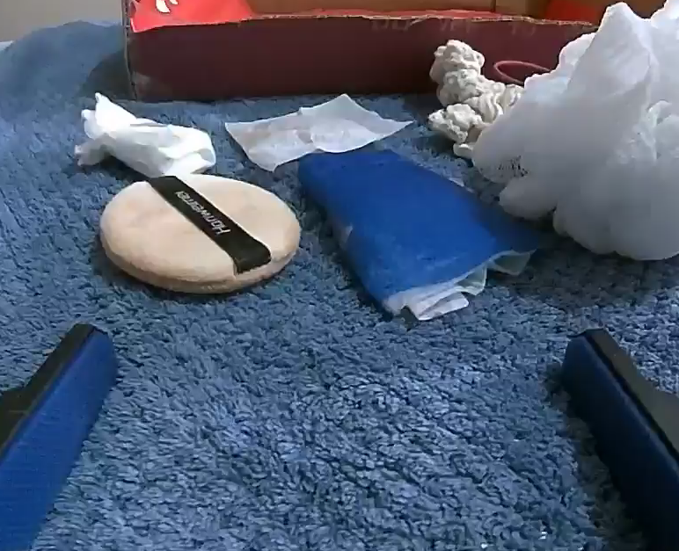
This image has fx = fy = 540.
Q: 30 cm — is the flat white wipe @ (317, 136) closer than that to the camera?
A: Yes.
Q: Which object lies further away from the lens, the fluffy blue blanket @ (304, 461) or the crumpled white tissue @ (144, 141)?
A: crumpled white tissue
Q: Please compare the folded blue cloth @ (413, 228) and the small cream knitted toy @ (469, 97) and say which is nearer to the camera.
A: folded blue cloth
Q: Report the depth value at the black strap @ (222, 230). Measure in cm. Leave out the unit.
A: 13.5
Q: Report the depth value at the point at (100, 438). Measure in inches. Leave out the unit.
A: 3.6
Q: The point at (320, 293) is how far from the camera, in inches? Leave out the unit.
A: 5.1
